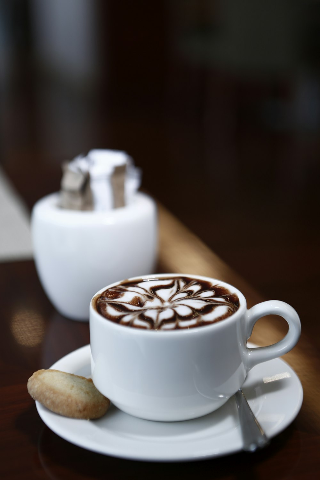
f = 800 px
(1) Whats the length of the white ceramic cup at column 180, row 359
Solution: 0.116m.
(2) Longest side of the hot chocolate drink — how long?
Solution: 0.083m or so.
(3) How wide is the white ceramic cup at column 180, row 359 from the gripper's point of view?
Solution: 0.080m or so.
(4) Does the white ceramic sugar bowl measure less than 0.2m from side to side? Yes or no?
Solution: Yes.
